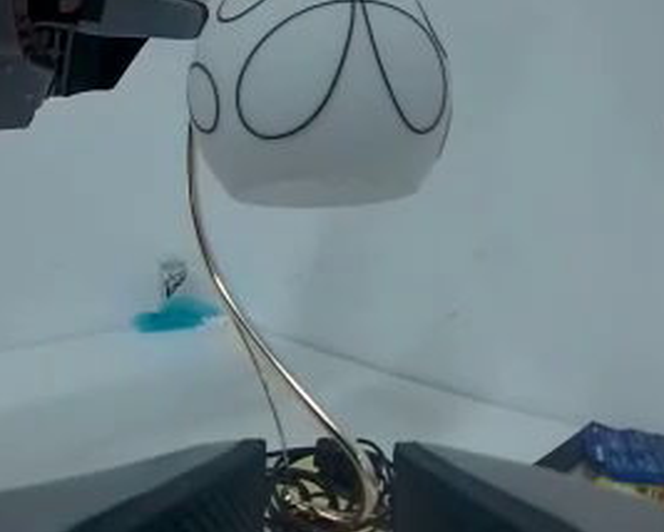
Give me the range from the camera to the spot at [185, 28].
21.2 centimeters
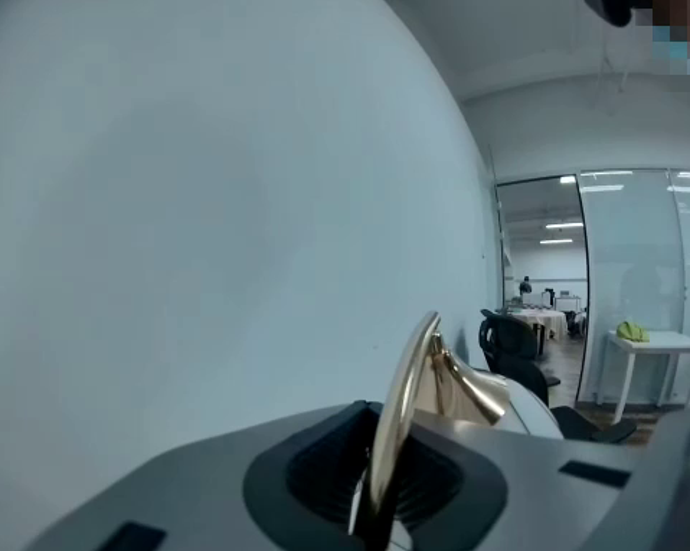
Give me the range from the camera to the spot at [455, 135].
104.3 centimeters
